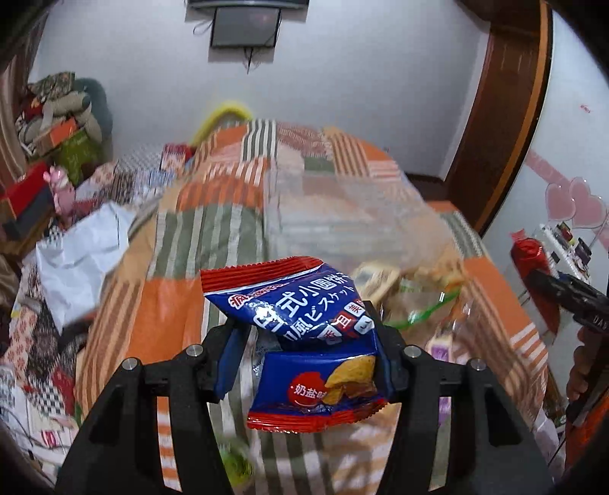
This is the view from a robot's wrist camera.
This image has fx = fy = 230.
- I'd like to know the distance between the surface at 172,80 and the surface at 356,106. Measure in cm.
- Roughly 131.1 centimeters.
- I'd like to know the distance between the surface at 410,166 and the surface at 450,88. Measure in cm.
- Roughly 90.8 centimeters.
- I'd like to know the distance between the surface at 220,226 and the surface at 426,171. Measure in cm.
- Roughly 236.9 centimeters.
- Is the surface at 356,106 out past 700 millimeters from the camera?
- Yes
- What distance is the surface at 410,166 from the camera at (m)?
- About 2.025 meters from the camera.
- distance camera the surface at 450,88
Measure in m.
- It's 1.441 meters away.
